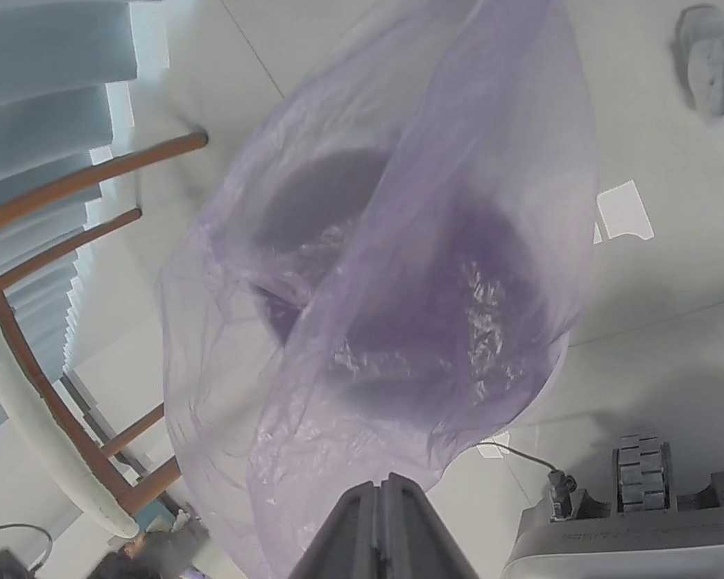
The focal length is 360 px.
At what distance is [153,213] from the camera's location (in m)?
0.74

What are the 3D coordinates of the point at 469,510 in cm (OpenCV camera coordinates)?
(22.8, 47.7, 67.1)

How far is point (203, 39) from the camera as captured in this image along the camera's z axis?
0.46m

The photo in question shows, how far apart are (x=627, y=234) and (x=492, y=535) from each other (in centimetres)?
71.0

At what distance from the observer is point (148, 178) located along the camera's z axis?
693mm

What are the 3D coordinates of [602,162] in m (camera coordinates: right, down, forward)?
(0.241, -0.132, 0.307)

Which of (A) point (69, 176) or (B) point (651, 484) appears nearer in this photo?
(B) point (651, 484)

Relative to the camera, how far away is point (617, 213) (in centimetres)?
31.7

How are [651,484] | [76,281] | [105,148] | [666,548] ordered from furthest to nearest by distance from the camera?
1. [76,281]
2. [105,148]
3. [651,484]
4. [666,548]

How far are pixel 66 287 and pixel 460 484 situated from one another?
1.54 m

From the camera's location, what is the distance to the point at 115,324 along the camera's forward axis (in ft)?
4.03

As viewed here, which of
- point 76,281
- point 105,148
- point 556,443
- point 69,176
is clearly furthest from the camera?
point 76,281

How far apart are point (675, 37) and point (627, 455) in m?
0.48

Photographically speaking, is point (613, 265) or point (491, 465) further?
point (491, 465)

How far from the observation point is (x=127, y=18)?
461mm

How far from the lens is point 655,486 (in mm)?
316

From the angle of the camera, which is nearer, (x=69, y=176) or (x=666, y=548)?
(x=666, y=548)

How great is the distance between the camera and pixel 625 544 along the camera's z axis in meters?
0.26

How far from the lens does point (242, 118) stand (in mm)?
500

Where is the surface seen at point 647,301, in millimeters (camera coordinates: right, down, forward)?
(321, 10, 332)

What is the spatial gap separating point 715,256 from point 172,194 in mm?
865

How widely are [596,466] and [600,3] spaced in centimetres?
61.6

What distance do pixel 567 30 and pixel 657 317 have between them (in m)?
0.32
